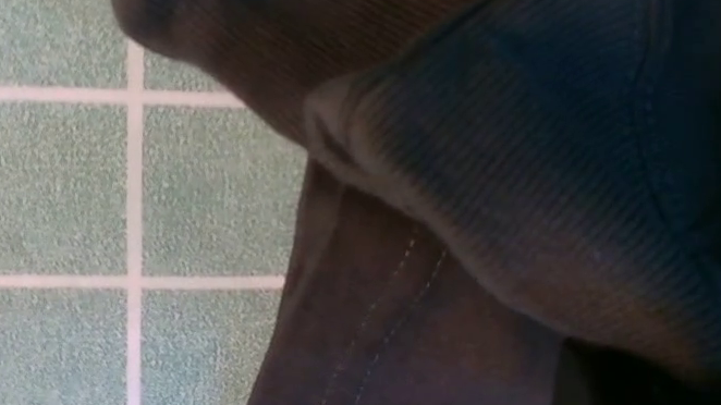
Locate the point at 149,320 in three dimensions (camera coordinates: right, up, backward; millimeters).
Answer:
(-42, -24, -196)

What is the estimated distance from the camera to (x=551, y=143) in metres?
0.117

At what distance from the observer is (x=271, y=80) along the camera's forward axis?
0.148 m

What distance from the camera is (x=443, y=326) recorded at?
0.622ft

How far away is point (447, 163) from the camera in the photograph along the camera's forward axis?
11.8 centimetres

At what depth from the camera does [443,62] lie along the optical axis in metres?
0.122

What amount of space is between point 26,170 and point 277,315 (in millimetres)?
58

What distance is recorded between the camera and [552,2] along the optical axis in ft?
0.441

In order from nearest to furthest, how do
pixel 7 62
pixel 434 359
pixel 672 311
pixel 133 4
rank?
1. pixel 672 311
2. pixel 133 4
3. pixel 7 62
4. pixel 434 359

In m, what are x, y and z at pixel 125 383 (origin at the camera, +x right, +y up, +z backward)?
(-0.049, -0.038, -0.203)

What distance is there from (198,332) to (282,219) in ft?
0.102

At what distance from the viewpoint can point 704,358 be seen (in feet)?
0.362

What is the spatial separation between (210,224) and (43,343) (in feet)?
0.141

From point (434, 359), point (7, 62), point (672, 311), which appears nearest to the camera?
point (672, 311)

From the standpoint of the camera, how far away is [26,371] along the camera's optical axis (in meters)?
0.198

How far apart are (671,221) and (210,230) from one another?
97 millimetres

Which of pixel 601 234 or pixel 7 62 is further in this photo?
pixel 7 62

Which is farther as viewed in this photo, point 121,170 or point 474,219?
point 121,170

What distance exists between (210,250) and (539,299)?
0.293 ft

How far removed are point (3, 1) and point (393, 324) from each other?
3.63 inches

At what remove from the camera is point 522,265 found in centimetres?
11.5

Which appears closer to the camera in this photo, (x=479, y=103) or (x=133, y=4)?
(x=479, y=103)

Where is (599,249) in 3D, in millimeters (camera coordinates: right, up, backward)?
(26, -5, -111)
